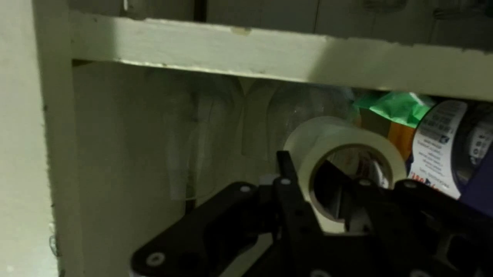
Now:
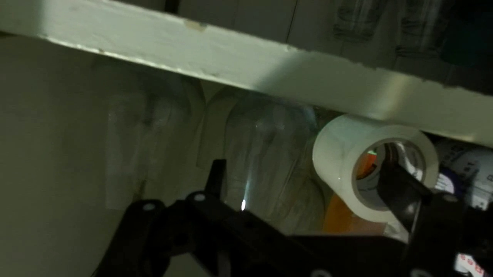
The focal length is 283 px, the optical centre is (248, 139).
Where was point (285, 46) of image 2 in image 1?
[324, 37]
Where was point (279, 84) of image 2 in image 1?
[321, 73]
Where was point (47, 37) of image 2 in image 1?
[121, 59]
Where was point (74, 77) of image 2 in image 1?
[133, 88]
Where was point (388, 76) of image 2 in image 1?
[425, 51]
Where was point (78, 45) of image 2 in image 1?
[146, 63]
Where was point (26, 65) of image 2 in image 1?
[101, 84]
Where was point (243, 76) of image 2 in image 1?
[287, 70]
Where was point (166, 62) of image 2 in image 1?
[219, 67]
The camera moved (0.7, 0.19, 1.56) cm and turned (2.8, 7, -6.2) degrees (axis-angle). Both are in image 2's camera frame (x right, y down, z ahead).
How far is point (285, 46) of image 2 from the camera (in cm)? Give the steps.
Match in image 1: (324, 37)
Lens distortion: small
Without the rotation = (324, 37) rotated by (-2.8, -7, 6.2) degrees = (296, 61)
Shift in y = 61 - 46 = 15 px
Pixels from centre = 61 - 139 = -78 px
Depth = (focal length * move down - pixels from centre * move ahead) / shift = (283 * 0.19 - (-78) * 1.56) / 15 = (53.77 - (-121.68)) / 15 = 175.45 / 15 = 11.7 cm
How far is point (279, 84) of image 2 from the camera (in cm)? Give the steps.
Match in image 1: (321, 73)
Lens distortion: small
Without the rotation = (321, 73) rotated by (-2.8, -7, 6.2) degrees = (290, 95)
Shift in x = 290 - 279 = 11 px
Pixels from centre = 290 - 248 = 42 px
Depth = (focal length * move right - pixels from centre * move ahead) / shift = (283 * 0.7 - 42 * 1.56) / 11 = (198.1 - 65.52) / 11 = 132.58 / 11 = 12.1 cm
